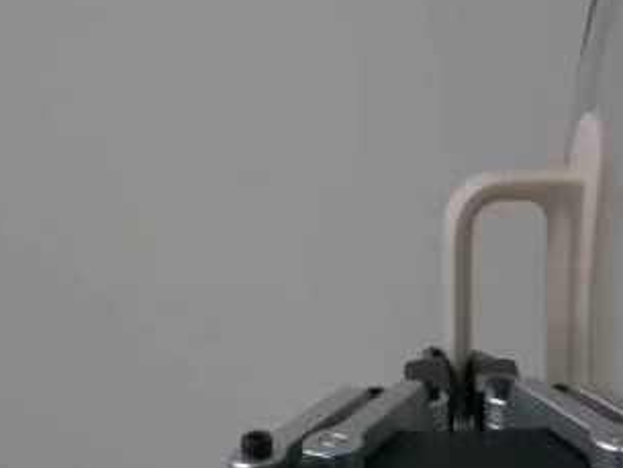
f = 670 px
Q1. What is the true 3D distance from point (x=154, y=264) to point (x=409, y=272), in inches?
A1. About 8.9 inches.

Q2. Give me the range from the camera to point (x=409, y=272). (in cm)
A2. About 55.3 centimeters.

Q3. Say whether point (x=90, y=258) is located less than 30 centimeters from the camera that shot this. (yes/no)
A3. No.

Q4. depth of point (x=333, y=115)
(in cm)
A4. About 53.4 centimeters.

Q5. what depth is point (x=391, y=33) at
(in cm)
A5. About 50.3 centimeters.

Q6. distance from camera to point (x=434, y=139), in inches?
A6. About 20.4 inches.

